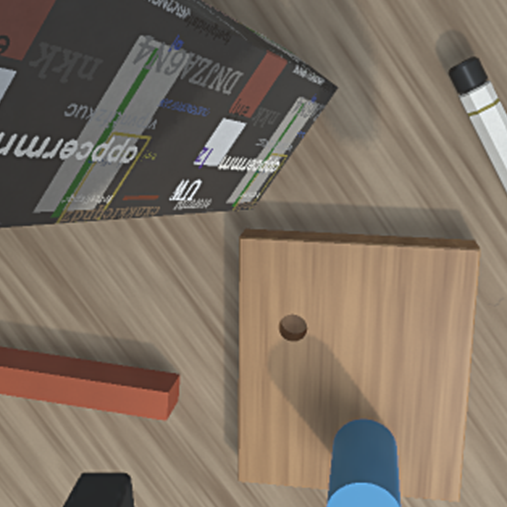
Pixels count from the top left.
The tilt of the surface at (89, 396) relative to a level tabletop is 0 degrees.
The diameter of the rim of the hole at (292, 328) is 1.0 cm.
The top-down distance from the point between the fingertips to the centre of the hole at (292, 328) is 2.2 cm.
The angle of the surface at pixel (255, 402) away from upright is 90 degrees.
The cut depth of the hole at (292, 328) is 0.7 cm.
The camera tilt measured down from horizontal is 71 degrees.
